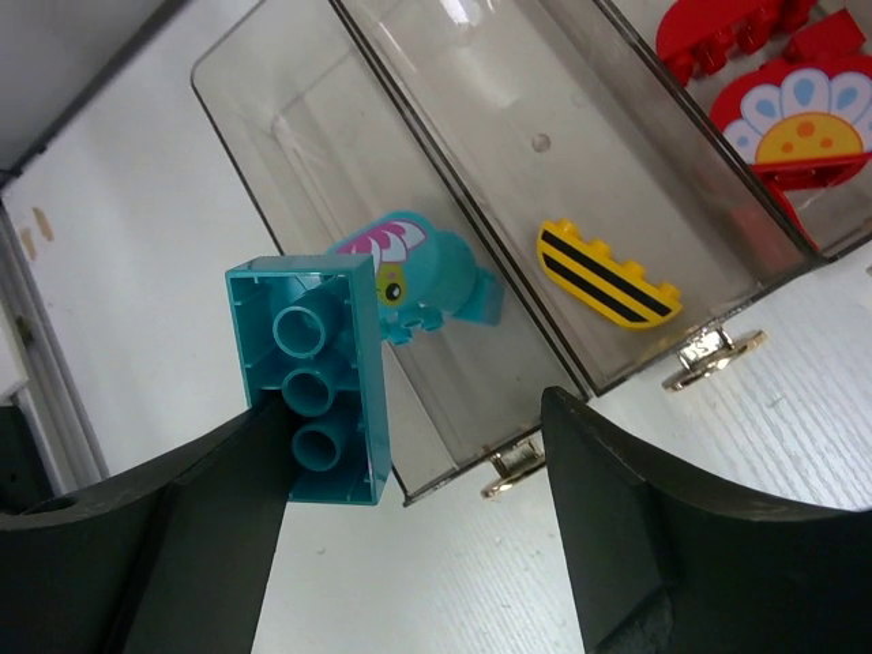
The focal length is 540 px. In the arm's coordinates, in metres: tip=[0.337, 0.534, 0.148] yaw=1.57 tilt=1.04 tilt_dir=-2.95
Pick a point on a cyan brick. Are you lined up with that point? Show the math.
Cyan brick: pixel (316, 382)
Where the gripper would land if lowered straight down: (502, 401)
Offset right in the picture ~ -0.020 m
Offset up in the picture ~ 0.004 m
Picture right, in the arm's axes = (cos(yaw), sin(yaw)) = (cos(1.57), sin(1.57)) = (0.001, 1.000)
Picture up, in the arm's axes = (-sin(yaw), cos(yaw)) = (-1.000, 0.001)
Move = offset right * picture right + offset up * picture up = -0.020 * (0.001, 1.000) + 0.004 * (-1.000, 0.001) = (-0.004, -0.020) m
Goal = tip + move = (0.337, 0.534) + (-0.004, -0.020) = (0.333, 0.514) m
Length of the move = sqrt((-0.004)**2 + (-0.020)**2) = 0.02040 m
Lined up (within 0.02 m)? 0.02040 >= 0.02, so no
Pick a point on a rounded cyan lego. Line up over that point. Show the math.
Rounded cyan lego: pixel (416, 279)
Where the gripper would land if lowered straight down: (502, 401)
Offset right in the picture ~ -0.017 m
Offset up in the picture ~ 0.044 m
Picture right, in the arm's axes = (cos(yaw), sin(yaw)) = (cos(1.57), sin(1.57)) = (0.001, 1.000)
Picture up, in the arm's axes = (-sin(yaw), cos(yaw)) = (-1.000, 0.001)
Move = offset right * picture right + offset up * picture up = -0.017 * (0.001, 1.000) + 0.044 * (-1.000, 0.001) = (-0.044, -0.017) m
Goal = tip + move = (0.337, 0.534) + (-0.044, -0.017) = (0.293, 0.517) m
Length of the move = sqrt((-0.044)**2 + (-0.017)**2) = 0.047 m
Lined up before the move (within 0.02 m)? 0.047 >= 0.02, so no
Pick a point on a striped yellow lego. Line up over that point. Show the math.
Striped yellow lego: pixel (609, 279)
Where the gripper would land if lowered straight down: (502, 401)
Offset right in the picture ~ 0.051 m
Offset up in the picture ~ 0.045 m
Picture right, in the arm's axes = (cos(yaw), sin(yaw)) = (cos(1.57), sin(1.57)) = (0.001, 1.000)
Picture up, in the arm's axes = (-sin(yaw), cos(yaw)) = (-1.000, 0.001)
Move = offset right * picture right + offset up * picture up = 0.051 * (0.001, 1.000) + 0.045 * (-1.000, 0.001) = (-0.045, 0.051) m
Goal = tip + move = (0.337, 0.534) + (-0.045, 0.051) = (0.292, 0.585) m
Length of the move = sqrt((-0.045)**2 + 0.051**2) = 0.068 m
Lined up before the move (within 0.02 m)? 0.068 >= 0.02, so no
